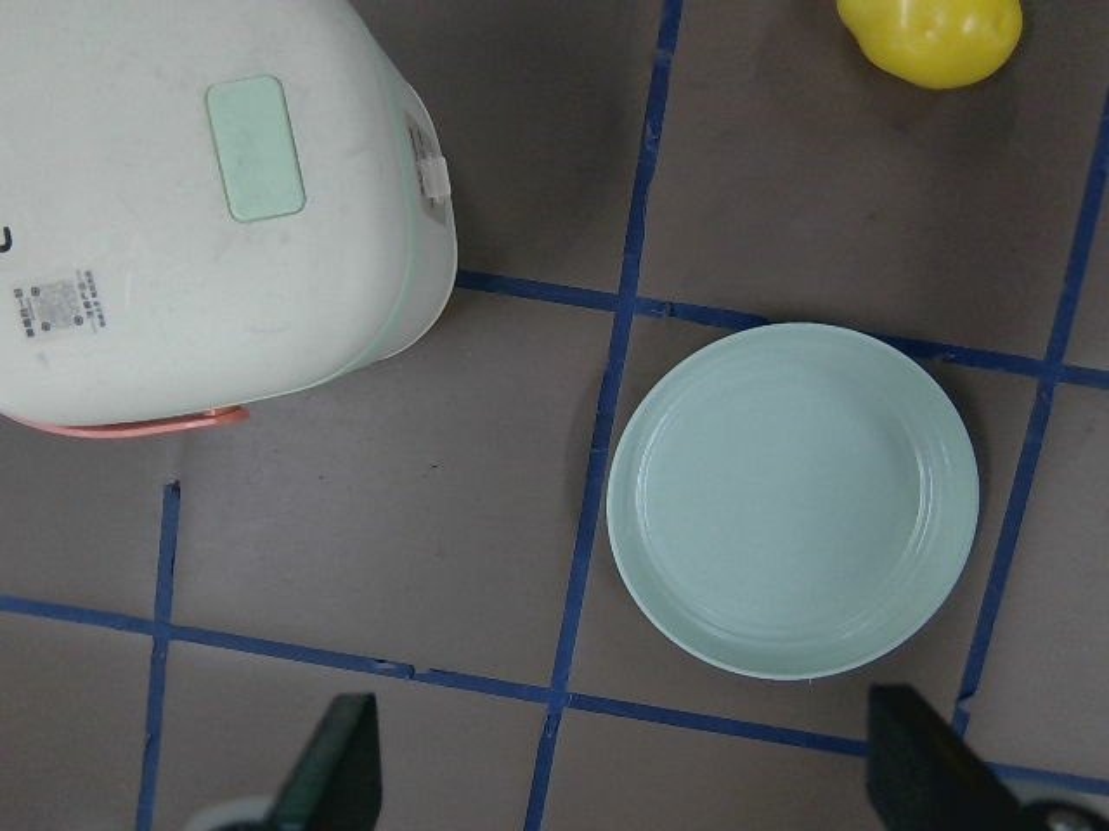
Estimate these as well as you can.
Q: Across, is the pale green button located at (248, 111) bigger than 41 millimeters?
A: No
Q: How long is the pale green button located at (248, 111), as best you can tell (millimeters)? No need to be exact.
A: Approximately 44 millimeters
